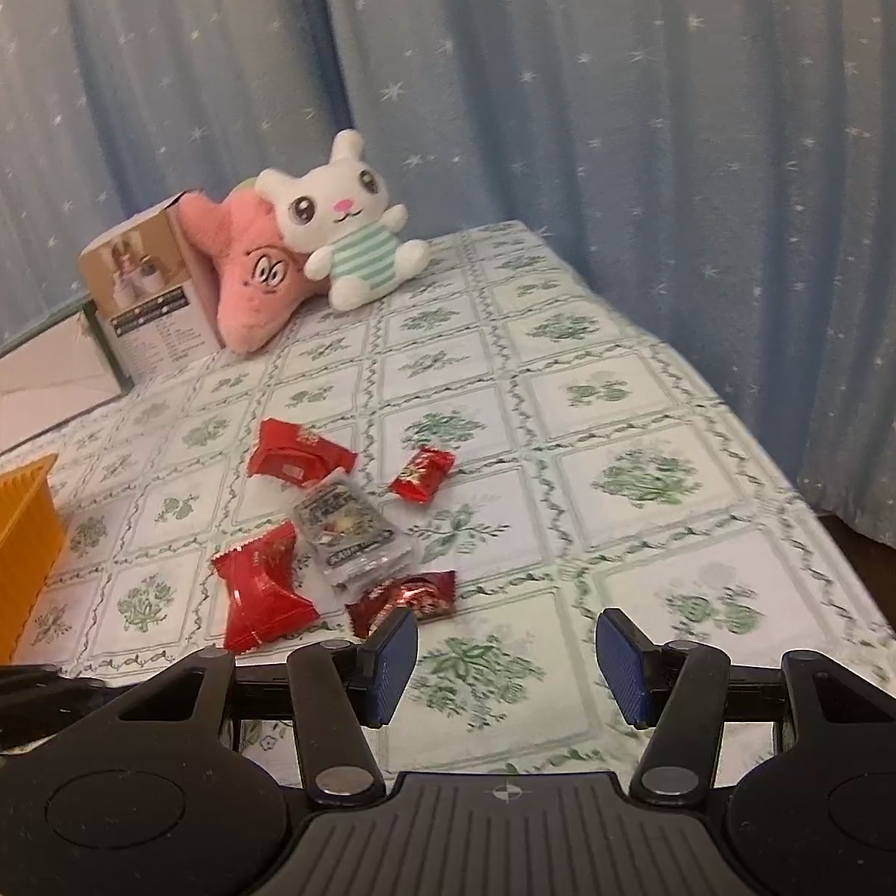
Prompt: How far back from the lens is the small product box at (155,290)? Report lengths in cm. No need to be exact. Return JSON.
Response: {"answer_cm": 50}

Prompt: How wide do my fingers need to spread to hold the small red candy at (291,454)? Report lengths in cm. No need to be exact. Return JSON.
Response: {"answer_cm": 4}

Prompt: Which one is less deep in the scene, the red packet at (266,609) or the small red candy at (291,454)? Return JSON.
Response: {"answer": "red packet"}

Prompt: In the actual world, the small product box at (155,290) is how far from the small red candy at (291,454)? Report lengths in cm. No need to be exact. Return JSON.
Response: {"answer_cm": 38}

